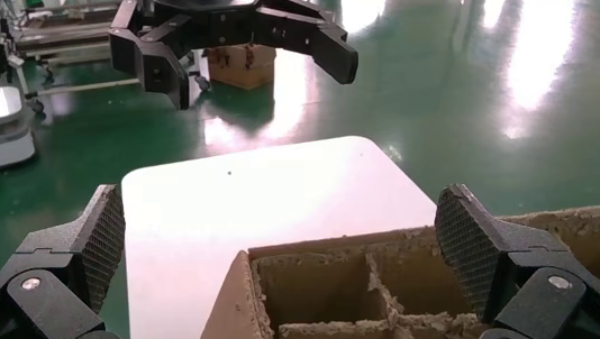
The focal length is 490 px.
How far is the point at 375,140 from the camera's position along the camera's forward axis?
2747 millimetres

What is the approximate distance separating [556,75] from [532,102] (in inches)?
19.73

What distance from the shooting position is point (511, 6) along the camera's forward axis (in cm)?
489.0

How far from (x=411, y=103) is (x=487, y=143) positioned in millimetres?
566

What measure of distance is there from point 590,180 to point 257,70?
1967 mm

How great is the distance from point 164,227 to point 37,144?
2.200 meters

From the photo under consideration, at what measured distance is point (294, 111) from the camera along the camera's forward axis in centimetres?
302.6

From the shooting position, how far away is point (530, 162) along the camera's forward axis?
2.598 meters

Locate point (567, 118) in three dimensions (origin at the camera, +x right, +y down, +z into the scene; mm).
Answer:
(1530, -294, 3003)

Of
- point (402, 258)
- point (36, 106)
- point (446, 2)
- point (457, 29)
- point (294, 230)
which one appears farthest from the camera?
point (446, 2)

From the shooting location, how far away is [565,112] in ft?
10.029

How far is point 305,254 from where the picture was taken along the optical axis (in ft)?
1.467

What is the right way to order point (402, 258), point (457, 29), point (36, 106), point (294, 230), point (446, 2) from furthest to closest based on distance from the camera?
point (446, 2)
point (457, 29)
point (36, 106)
point (294, 230)
point (402, 258)

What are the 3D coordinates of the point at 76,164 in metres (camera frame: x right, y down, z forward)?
(-1.189, -0.027, 2.491)

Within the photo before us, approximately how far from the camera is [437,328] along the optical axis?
0.394m

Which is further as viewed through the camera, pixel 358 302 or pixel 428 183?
pixel 428 183

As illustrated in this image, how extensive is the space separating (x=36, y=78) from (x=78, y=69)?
0.309m

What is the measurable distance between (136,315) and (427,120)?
2.509 meters

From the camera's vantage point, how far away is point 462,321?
398 millimetres

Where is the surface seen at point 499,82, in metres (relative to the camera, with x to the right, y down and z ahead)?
(1.303, -0.576, 3.403)

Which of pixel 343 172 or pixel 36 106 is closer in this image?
pixel 343 172

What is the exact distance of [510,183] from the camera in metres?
2.431

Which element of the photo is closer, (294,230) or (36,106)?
(294,230)
